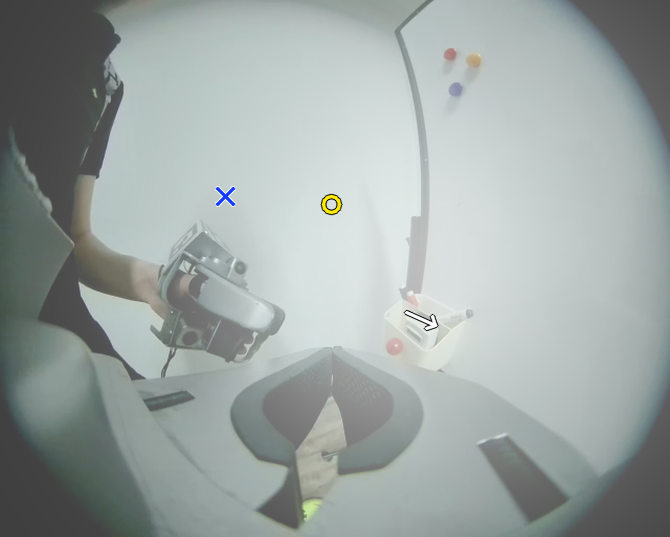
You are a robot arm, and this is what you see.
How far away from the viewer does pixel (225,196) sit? 503 mm.
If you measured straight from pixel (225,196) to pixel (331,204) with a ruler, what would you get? 433 mm.
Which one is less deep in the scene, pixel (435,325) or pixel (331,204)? Pixel (435,325).
